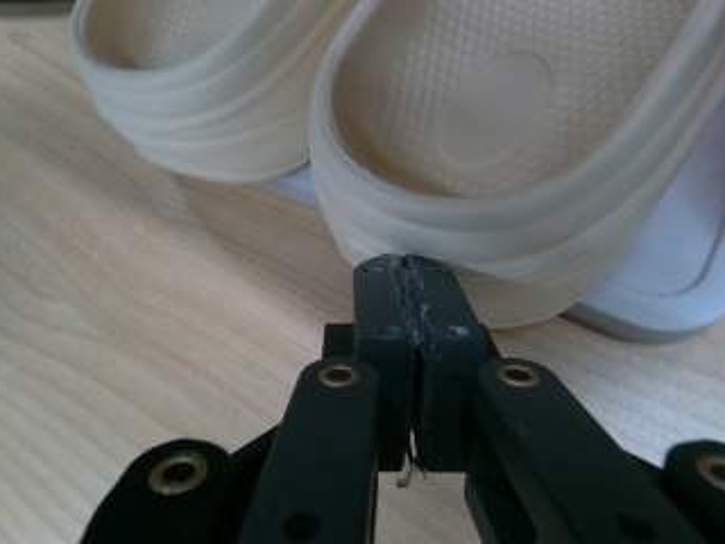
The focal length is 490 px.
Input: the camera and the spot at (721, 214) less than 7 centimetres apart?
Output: No.
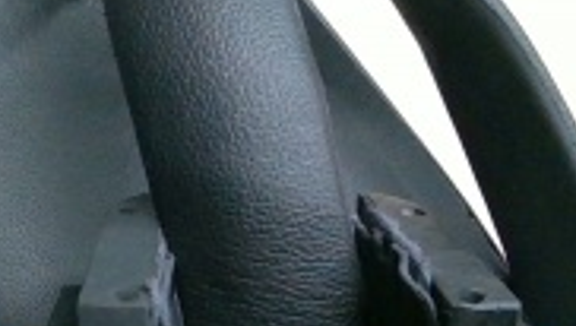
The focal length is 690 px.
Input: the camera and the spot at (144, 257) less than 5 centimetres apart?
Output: No.
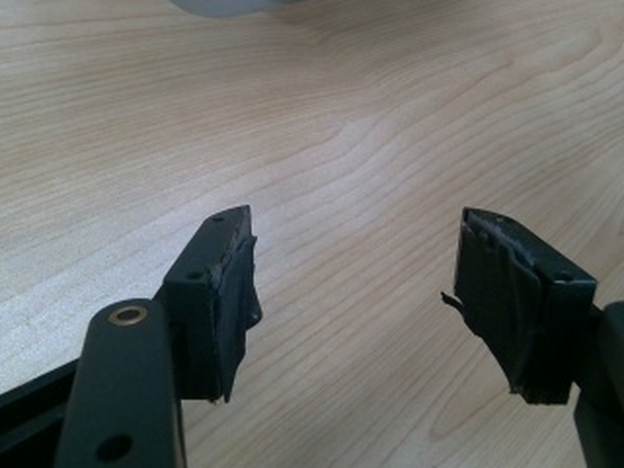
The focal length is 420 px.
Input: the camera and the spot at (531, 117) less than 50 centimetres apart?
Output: Yes.
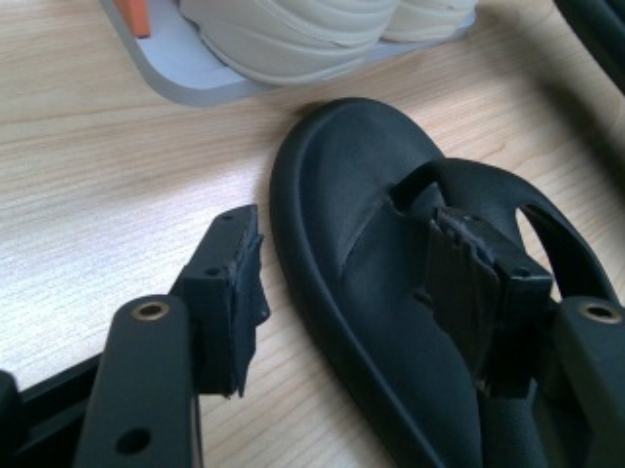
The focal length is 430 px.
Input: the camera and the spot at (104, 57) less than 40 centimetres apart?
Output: Yes.
